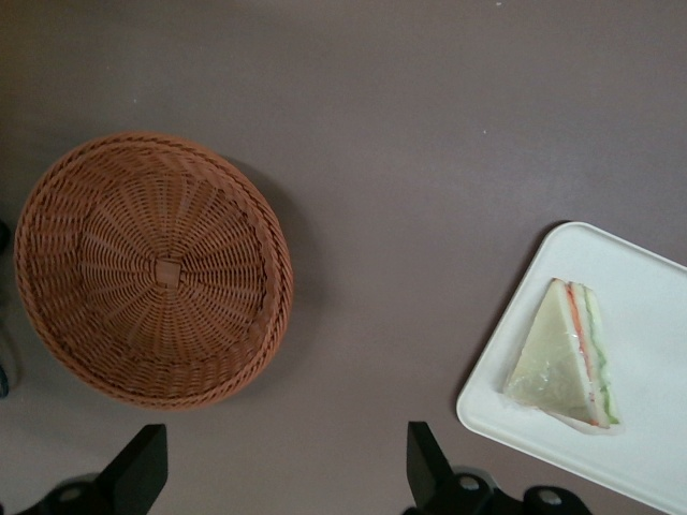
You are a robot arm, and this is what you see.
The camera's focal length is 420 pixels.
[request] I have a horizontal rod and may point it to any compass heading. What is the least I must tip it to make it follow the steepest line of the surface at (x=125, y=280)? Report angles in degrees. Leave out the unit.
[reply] 4
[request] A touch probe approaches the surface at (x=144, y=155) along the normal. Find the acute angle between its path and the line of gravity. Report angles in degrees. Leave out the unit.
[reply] 62
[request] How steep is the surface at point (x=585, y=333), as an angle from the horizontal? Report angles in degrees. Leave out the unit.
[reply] 49
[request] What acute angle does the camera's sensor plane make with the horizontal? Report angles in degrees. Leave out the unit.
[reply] 11
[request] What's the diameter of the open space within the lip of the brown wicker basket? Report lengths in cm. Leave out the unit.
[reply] 27.1
